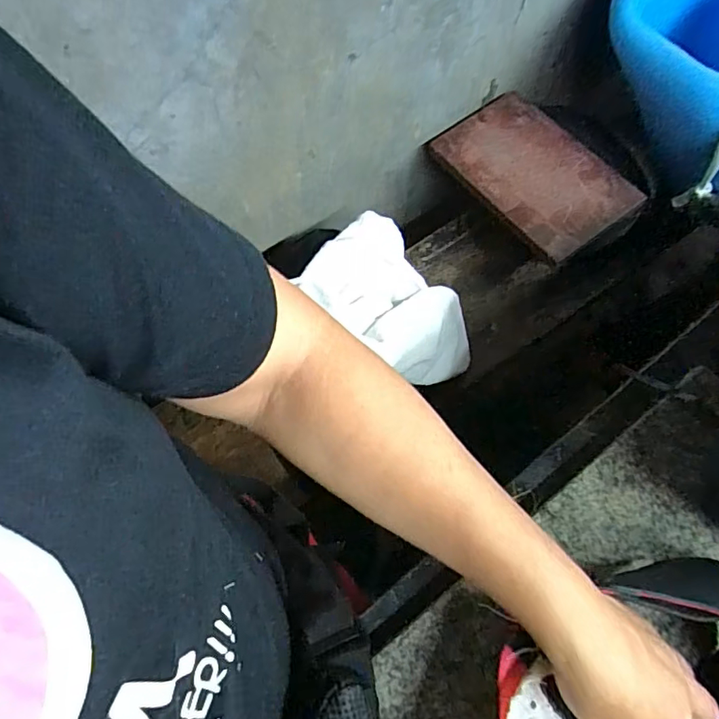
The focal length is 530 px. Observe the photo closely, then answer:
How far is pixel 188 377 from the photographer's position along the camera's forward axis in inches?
8.63

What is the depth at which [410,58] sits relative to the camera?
68.0cm

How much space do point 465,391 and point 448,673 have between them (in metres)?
0.462

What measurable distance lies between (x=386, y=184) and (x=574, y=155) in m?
0.287

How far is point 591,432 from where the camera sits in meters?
0.460

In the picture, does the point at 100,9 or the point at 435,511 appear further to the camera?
the point at 100,9

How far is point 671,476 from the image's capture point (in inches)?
16.79

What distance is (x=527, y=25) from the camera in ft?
2.506

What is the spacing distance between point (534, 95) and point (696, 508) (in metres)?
0.745

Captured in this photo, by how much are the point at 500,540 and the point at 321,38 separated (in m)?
0.553

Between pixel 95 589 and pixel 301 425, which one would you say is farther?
pixel 301 425

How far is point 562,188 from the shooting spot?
776 millimetres

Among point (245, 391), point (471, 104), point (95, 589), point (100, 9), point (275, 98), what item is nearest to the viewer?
point (95, 589)

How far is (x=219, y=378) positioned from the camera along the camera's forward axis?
0.758ft

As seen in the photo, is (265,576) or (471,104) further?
(471,104)

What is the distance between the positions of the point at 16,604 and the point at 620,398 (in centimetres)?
45.7

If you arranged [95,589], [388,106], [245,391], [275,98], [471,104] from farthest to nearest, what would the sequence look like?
[471,104] → [388,106] → [275,98] → [245,391] → [95,589]

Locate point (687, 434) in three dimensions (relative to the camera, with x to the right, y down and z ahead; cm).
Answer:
(27.3, 6.2, 43.8)

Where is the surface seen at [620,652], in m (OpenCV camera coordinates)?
(0.136, 0.153, 0.276)

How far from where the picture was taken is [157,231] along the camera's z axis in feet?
0.605

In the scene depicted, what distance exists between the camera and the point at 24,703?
0.509 feet

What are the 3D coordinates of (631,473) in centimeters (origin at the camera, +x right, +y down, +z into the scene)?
(22.0, 9.2, 42.6)

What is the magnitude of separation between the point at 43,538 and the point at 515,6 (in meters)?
0.843
